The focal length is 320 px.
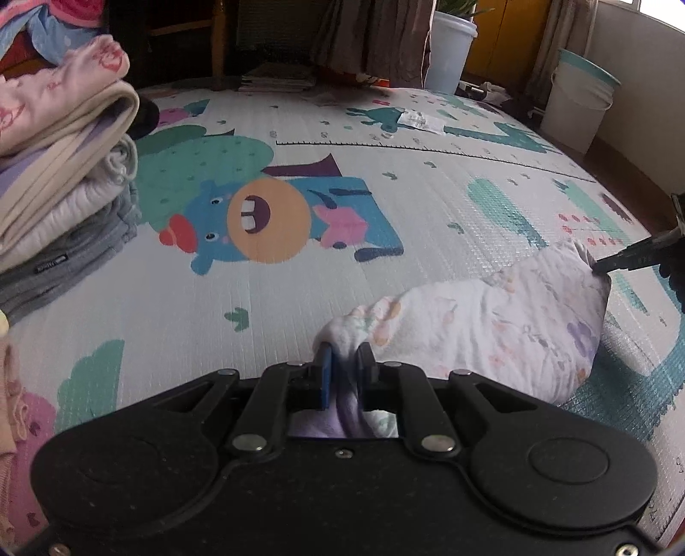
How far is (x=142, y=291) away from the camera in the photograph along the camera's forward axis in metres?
0.26

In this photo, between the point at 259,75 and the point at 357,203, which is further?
the point at 259,75

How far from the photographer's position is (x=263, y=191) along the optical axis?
39.9 cm

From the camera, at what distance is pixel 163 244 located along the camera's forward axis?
30.7cm

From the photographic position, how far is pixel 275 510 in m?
0.04

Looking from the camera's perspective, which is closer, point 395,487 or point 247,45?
point 395,487

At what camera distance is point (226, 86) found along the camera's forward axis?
30.91 inches

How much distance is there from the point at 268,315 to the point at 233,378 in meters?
0.18

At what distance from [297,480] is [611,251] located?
67.7 centimetres

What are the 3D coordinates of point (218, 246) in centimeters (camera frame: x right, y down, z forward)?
(-13.4, -3.2, 31.6)

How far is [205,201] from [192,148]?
0.19m

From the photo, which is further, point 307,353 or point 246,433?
point 307,353

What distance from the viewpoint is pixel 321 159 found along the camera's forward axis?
1.595 feet

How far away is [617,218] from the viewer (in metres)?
0.61

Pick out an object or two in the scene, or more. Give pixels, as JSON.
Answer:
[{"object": "floral garment", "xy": [492, 325]}]

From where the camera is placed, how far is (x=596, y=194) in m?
0.68

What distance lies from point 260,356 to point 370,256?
6.25 inches

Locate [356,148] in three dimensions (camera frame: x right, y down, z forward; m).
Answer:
(0.019, -0.228, 0.536)
